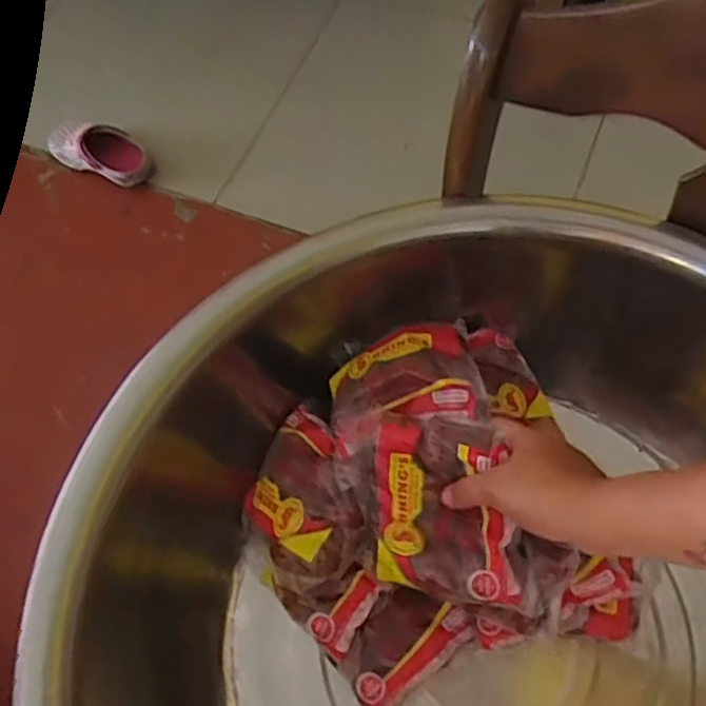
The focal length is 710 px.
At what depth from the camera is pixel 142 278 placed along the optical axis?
4.024 ft

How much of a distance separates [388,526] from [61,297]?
0.940 m

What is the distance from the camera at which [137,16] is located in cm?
131.1

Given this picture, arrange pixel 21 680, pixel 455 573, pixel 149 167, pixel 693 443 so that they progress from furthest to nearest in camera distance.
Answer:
1. pixel 149 167
2. pixel 693 443
3. pixel 455 573
4. pixel 21 680

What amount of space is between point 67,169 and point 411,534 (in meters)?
1.110

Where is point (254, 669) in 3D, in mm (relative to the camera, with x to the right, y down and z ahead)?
(-80, 257, 575)

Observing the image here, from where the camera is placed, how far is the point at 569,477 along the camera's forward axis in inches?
17.31

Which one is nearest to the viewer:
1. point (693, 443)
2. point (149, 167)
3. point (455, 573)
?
point (455, 573)

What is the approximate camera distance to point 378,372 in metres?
0.571

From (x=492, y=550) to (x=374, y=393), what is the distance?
5.82 inches

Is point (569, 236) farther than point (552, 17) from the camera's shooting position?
Yes

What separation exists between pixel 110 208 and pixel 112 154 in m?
0.095

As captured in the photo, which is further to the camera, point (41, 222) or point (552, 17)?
point (41, 222)

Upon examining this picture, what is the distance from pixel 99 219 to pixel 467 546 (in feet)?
3.367

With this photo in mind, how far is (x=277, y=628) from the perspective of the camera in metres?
0.585

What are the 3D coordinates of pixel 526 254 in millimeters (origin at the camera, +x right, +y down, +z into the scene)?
(139, -79, 569)

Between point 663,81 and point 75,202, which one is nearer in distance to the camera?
point 663,81

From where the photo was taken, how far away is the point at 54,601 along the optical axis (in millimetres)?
450

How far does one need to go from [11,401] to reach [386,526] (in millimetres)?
887

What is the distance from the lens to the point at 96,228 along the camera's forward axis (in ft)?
4.228

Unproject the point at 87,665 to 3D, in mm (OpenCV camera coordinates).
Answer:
(-169, 199, 450)

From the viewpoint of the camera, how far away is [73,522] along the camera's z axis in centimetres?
46.5

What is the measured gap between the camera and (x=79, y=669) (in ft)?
1.456
